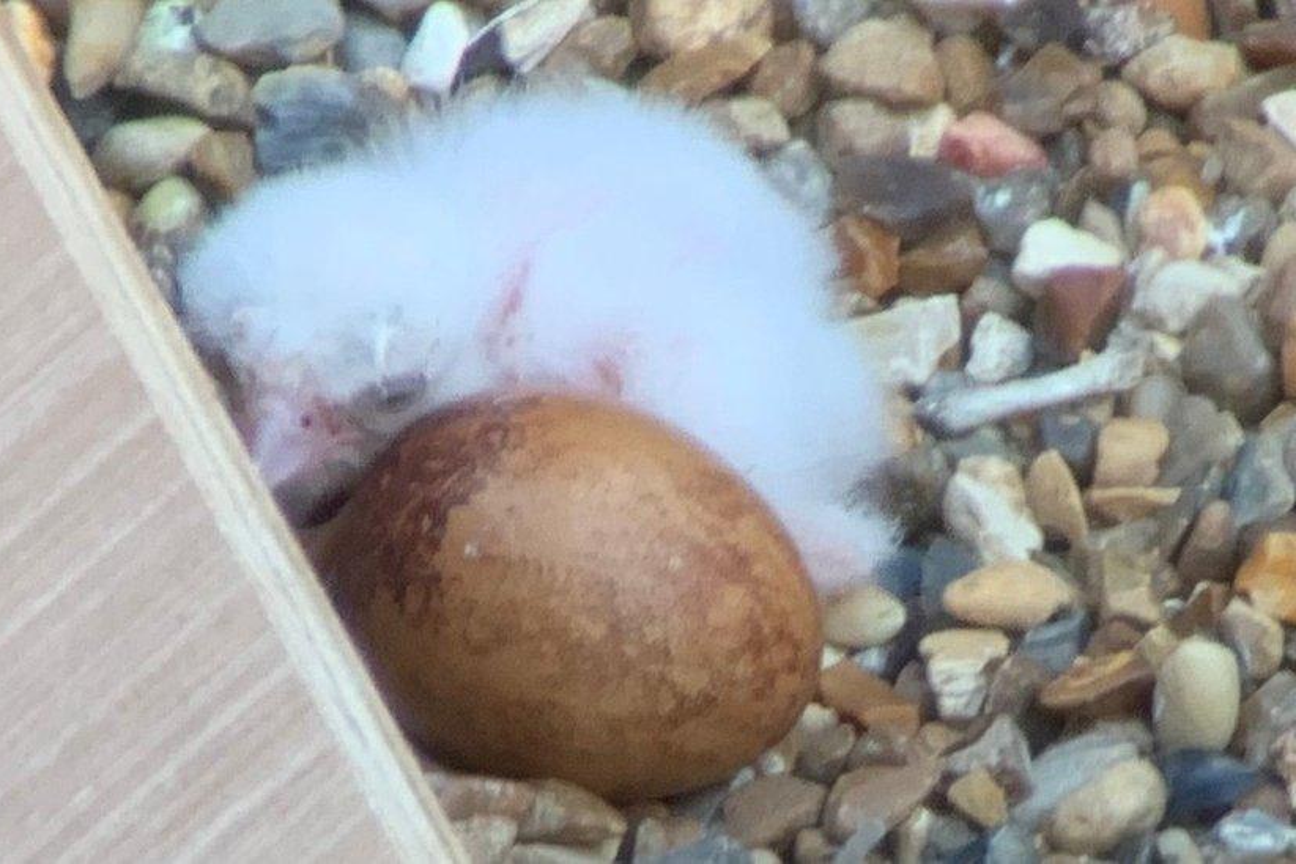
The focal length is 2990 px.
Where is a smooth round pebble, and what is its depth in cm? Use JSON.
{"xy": [1197, 696], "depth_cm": 29.6}
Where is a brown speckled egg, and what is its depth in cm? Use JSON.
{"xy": [573, 600], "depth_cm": 27.7}
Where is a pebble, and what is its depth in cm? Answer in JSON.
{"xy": [901, 194], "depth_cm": 34.3}
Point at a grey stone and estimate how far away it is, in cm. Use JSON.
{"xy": [1230, 361], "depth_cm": 32.9}
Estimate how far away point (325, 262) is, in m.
0.312
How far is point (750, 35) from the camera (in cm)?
35.6
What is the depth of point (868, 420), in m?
0.321
